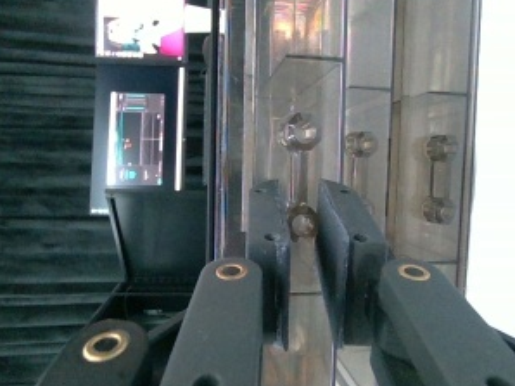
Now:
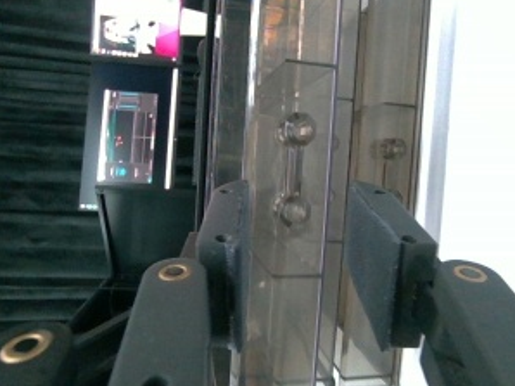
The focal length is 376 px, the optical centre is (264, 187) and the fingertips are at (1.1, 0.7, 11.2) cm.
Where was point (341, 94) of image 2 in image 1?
[373, 84]
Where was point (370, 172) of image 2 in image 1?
[415, 176]
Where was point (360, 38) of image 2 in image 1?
[397, 16]
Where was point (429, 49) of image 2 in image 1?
[481, 24]
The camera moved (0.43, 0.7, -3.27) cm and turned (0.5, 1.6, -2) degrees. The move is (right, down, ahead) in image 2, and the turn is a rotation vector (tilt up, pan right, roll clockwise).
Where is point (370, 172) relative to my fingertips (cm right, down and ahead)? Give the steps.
Same point in image 1: (415, 176)
Lens distortion: small
Without the rotation = (415, 176) rotated by (-0.5, -1.6, 2) degrees = (403, 184)
Parallax in x = 403 - 370 = 33 px
Pixels from centre = 403 - 264 = 139 px
Depth = (focal length * move right - pixels from centre * move ahead) / parallax = (376 * 0.43 - 139 * (-3.27)) / 33 = (161.68 - (-454.53)) / 33 = 616.21 / 33 = 18.7 cm
Right of the camera = (x - centre x) * depth / focal length = (370 - 264) * 18.7 / 376 = 5.3 cm
Down from the camera = (y - centre y) * depth / focal length = (172 - 187) * 18.7 / 376 = -0.7 cm
Offset = (right, down, depth) - fingertips = (5.3, -0.7, 18.7) - (1.1, 0.7, 11.2) = (4.2, -1.4, 7.5) cm
Between the fingers? no
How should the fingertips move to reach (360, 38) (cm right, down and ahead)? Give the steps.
Same point in image 1: (397, 16)
Lens distortion: small
Without the rotation = (397, 16) rotated by (-0.5, -1.6, 2) degrees = (391, 26)
Parallax in x = 391 - 360 = 31 px
Pixels from centre = 391 - 264 = 127 px
Depth = (focal length * move right - pixels from centre * move ahead) / parallax = (376 * 0.43 - 127 * (-3.27)) / 31 = (161.68 - (-415.29)) / 31 = 576.97 / 31 = 18.6 cm
Right of the camera = (x - centre x) * depth / focal length = (360 - 264) * 18.6 / 376 = 4.7 cm
Down from the camera = (y - centre y) * depth / focal length = (38 - 187) * 18.6 / 376 = -7.4 cm
Offset = (right, down, depth) - fingertips = (4.7, -7.4, 18.6) - (1.1, 0.7, 11.2) = (3.6, -8.1, 7.4) cm
Between the fingers? no
